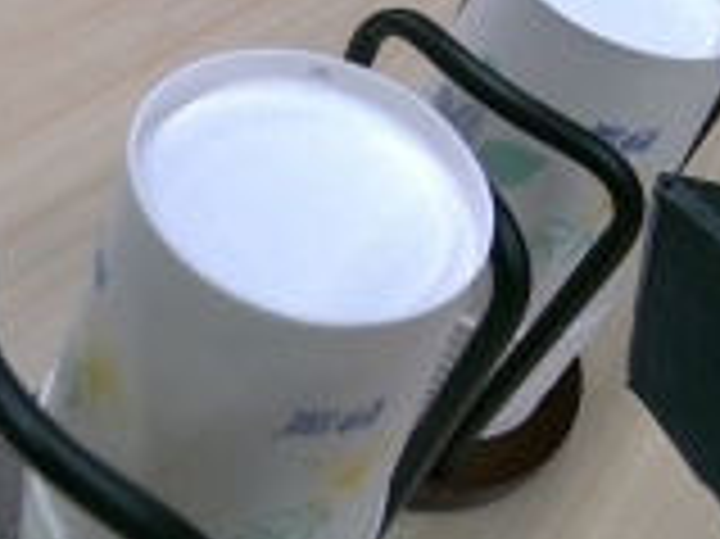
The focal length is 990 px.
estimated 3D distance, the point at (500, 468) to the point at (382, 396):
15 centimeters
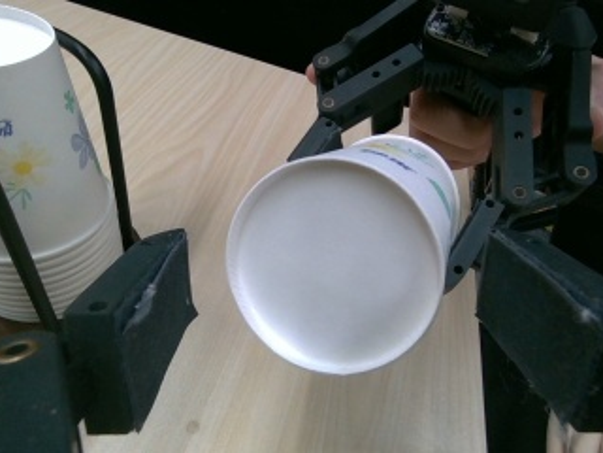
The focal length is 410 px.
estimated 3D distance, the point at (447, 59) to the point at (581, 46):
5 centimeters
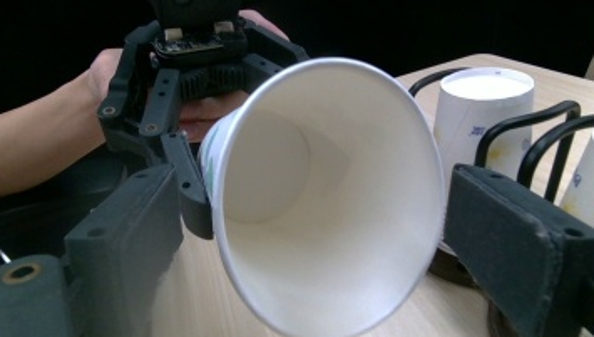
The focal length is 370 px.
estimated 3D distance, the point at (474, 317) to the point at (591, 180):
13 centimeters
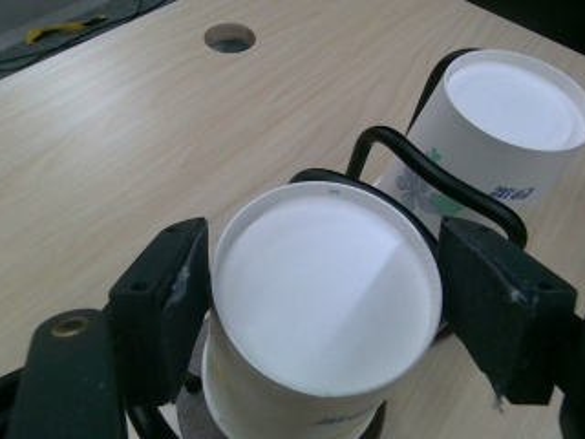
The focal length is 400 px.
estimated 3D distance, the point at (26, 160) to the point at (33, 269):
9 centimeters
